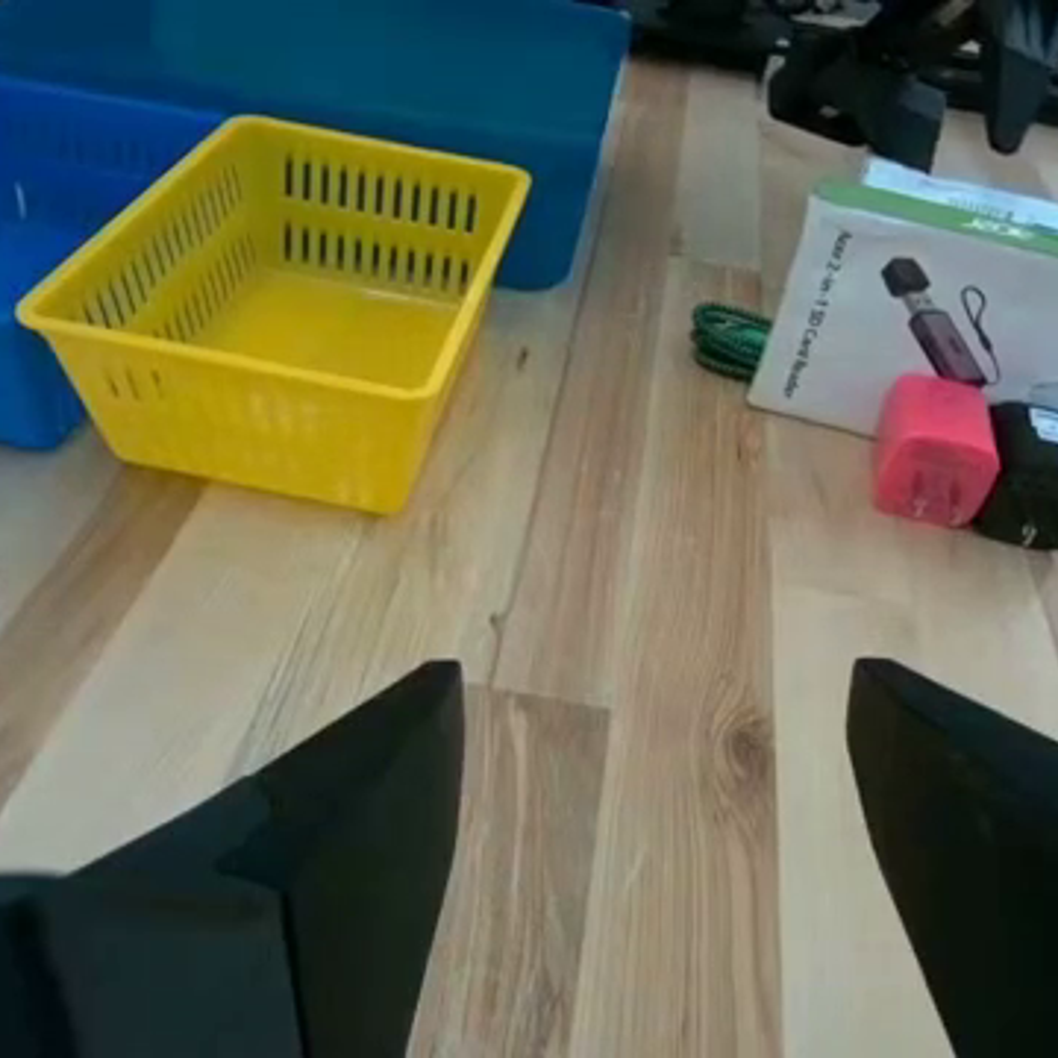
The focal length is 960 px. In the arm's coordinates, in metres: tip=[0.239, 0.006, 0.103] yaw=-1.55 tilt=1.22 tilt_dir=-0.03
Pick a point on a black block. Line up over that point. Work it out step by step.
Black block: pixel (1044, 486)
Going straight down, the gripper lands: below the image
Offset right in the image ≈ 0.146 m
Offset up in the image ≈ 0.166 m
Image right, in the arm's axes = (cos(yaw), sin(yaw)) = (cos(-1.55), sin(-1.55)) = (0.021, -1.000)
Image up, in the arm's axes = (-sin(yaw), cos(yaw)) = (1.000, 0.021)
Move = offset right × image right + offset up × image up = 0.146 × (0.021, -1.000) + 0.166 × (1.000, 0.021) = (0.169, -0.143) m
Target = tip + move = (0.239, 0.006) + (0.169, -0.143) = (0.408, -0.137) m
Distance to move = √(0.169² + (-0.143)²) = 0.221 m
Lined up to begin with (within 0.02 m)? 0.221 ≥ 0.02, so no
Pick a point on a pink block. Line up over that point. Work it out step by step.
Pink block: pixel (936, 451)
Going straight down, the gripper lands: below the image
Offset right in the image ≈ 0.113 m
Offset up in the image ≈ 0.175 m
Image right, in the arm's axes = (cos(yaw), sin(yaw)) = (cos(-1.55), sin(-1.55)) = (0.021, -1.000)
Image up, in the arm's axes = (-sin(yaw), cos(yaw)) = (1.000, 0.021)
Move = offset right × image right + offset up × image up = 0.113 × (0.021, -1.000) + 0.175 × (1.000, 0.021) = (0.177, -0.109) m
Target = tip + move = (0.239, 0.006) + (0.177, -0.109) = (0.416, -0.103) m
Distance to move = √(0.177² + (-0.109)²) = 0.208 m
Lined up to begin with (within 0.02 m)? 0.208 ≥ 0.02, so no
